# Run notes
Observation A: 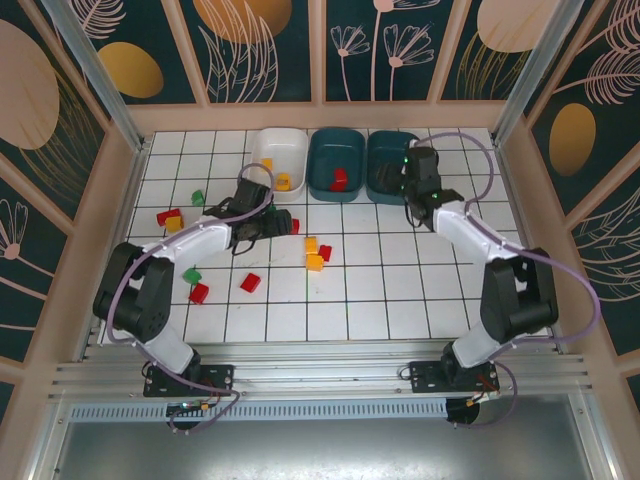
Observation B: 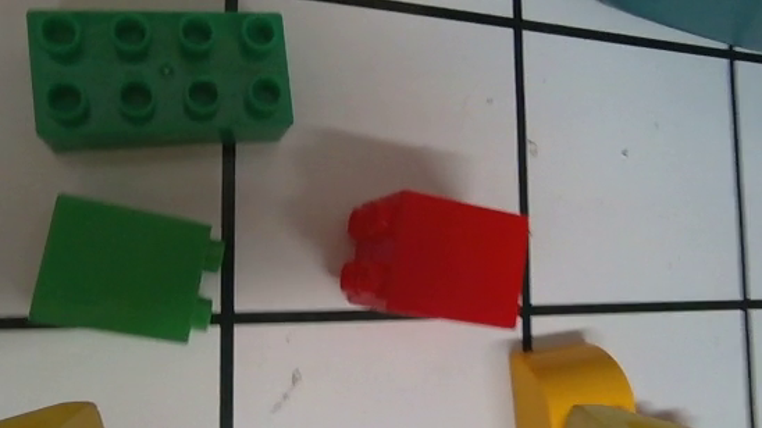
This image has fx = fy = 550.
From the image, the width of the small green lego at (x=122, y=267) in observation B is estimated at 3.8 centimetres.
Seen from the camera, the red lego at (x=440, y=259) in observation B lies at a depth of 14.3 centimetres.
